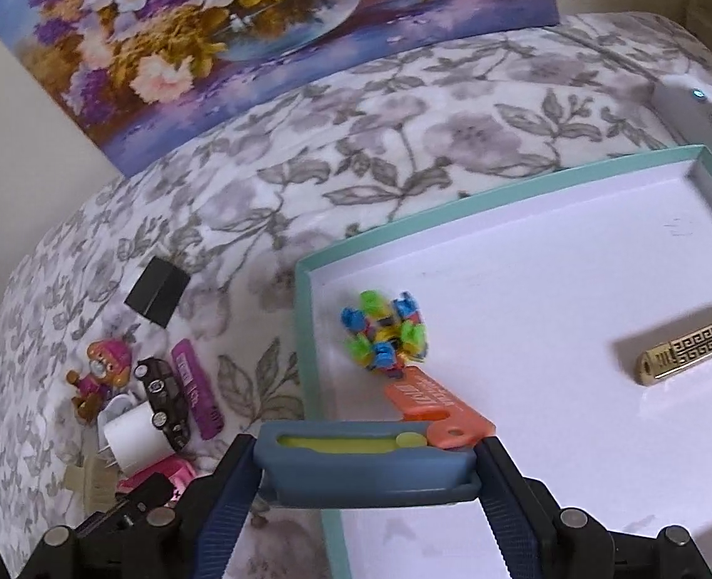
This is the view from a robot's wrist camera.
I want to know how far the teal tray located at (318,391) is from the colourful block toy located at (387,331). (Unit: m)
approx. 0.053 meters
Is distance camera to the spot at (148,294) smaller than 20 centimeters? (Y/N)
N
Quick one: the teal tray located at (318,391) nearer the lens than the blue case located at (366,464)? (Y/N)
N
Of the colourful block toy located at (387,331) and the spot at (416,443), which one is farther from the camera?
the colourful block toy located at (387,331)
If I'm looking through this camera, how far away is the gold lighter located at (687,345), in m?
approx. 0.134 meters
